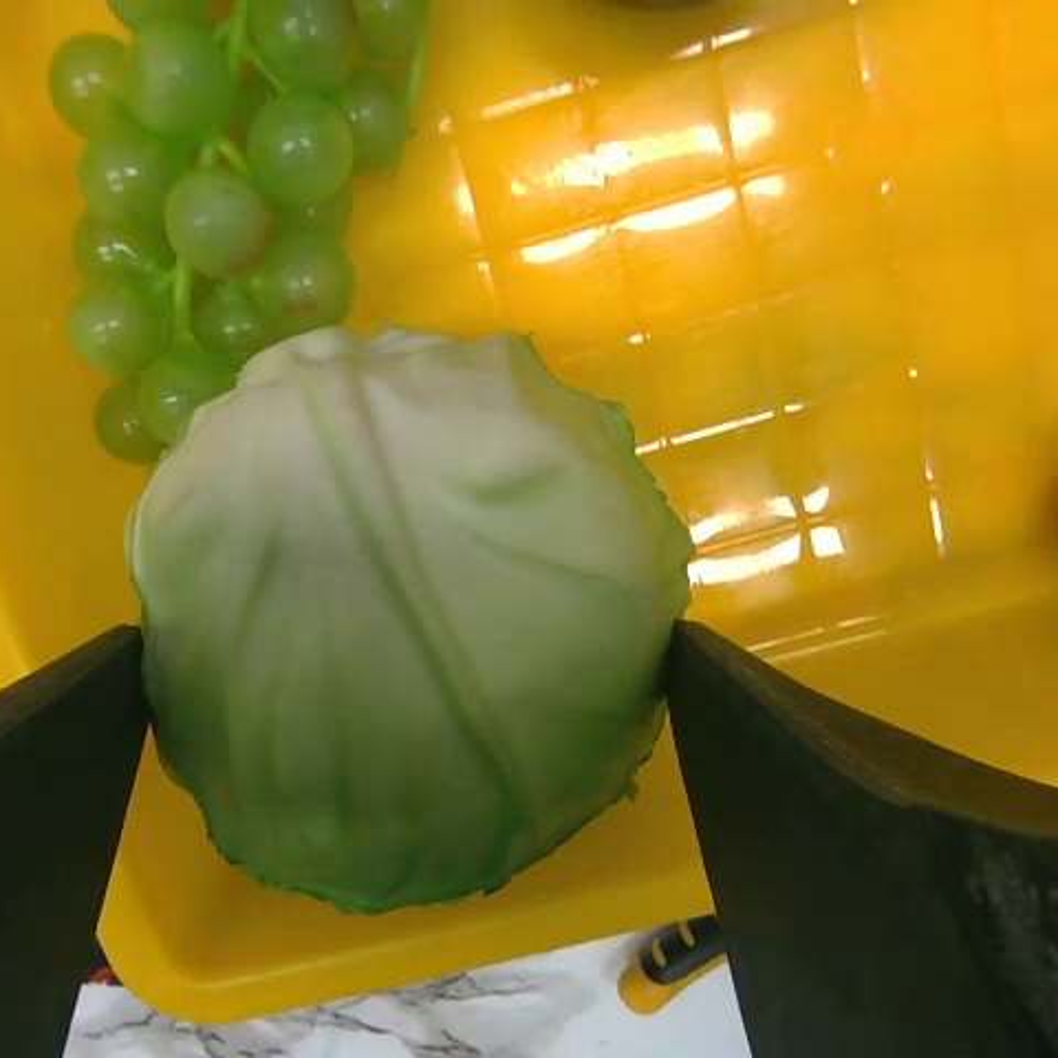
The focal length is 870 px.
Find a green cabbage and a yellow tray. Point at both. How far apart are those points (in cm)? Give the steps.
Green cabbage: pixel (408, 552), depth ≈ 11.5 cm
Yellow tray: pixel (834, 232), depth ≈ 18.1 cm
Gap across the image ≈ 10.9 cm
Depth gap = 18.1 − 11.5 = 6.6 cm
Total distance = √(gap across the image² + depth gap²) = √(10.9² + 6.6²) = 12.7 cm
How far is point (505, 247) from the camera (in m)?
0.183
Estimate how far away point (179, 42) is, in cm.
13.9
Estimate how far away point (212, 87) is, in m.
0.143
